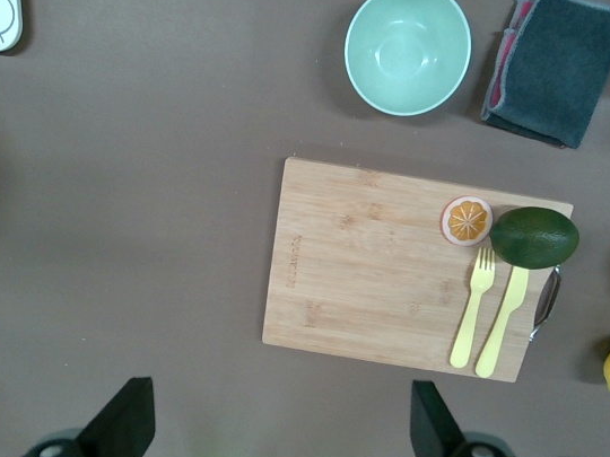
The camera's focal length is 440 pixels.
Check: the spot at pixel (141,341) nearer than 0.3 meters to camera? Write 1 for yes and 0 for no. 0
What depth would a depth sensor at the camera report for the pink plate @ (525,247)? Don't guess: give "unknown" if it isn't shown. unknown
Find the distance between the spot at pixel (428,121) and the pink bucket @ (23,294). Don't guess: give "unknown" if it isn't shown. unknown
